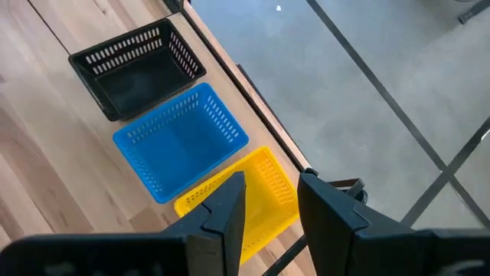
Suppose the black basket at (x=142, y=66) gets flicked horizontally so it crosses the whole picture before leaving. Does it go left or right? right
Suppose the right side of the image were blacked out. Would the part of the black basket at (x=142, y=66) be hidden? no
